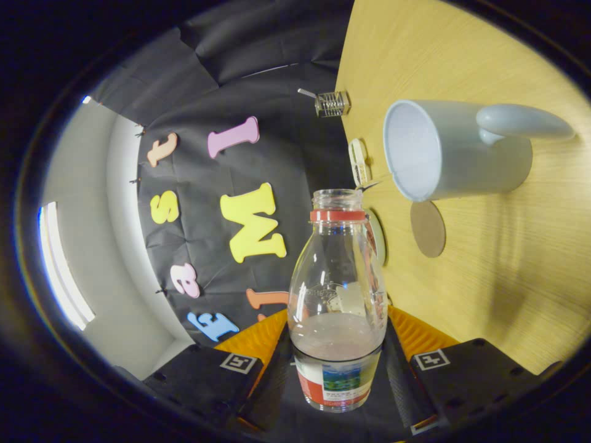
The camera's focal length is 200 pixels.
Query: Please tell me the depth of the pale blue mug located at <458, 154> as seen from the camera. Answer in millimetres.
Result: I'd estimate 74 millimetres.
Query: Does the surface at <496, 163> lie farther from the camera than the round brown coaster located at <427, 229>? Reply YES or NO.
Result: NO
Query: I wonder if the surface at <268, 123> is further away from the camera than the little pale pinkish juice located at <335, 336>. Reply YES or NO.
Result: YES
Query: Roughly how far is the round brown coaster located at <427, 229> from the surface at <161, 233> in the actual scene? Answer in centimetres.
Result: I get 130.0 centimetres.
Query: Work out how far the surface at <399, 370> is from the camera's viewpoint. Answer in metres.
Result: 0.054 metres.
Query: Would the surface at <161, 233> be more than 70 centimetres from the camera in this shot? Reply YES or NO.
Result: YES
